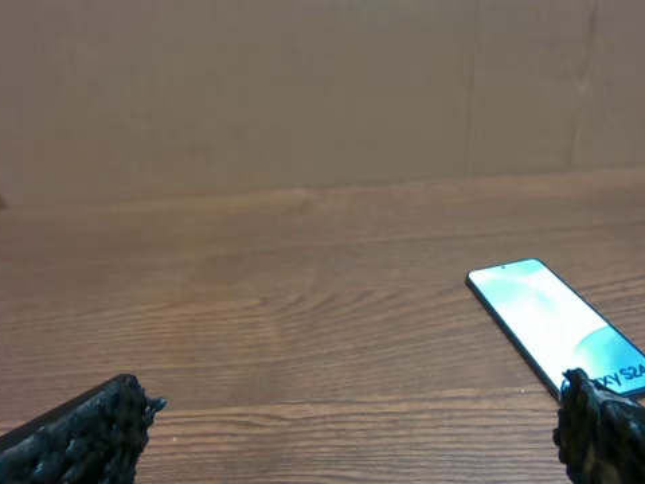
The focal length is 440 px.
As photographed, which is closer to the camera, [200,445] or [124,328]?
[200,445]

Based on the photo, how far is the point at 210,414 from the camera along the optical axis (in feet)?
0.996

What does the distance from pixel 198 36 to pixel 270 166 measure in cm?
18.0

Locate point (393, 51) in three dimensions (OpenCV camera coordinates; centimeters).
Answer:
(8.8, -23.5, 53.5)

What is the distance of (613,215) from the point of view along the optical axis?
1.531ft

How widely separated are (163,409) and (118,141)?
423mm

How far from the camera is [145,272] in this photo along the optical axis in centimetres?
47.2

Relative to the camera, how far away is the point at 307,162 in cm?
61.0

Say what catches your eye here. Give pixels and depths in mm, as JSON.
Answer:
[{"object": "brown cardboard wall", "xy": [328, 93], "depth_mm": 564}]

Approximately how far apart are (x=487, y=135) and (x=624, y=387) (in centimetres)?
39.4

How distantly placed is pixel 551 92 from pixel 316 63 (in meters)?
0.307

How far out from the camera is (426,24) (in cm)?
51.7

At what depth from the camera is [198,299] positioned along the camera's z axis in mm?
420

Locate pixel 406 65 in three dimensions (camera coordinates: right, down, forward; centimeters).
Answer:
(10.6, -22.2, 54.1)

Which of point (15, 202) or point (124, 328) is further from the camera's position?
point (15, 202)

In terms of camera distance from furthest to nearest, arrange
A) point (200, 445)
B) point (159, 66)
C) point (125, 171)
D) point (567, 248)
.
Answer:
point (125, 171)
point (159, 66)
point (567, 248)
point (200, 445)

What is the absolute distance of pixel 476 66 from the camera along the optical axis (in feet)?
1.760

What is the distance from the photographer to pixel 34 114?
599 mm
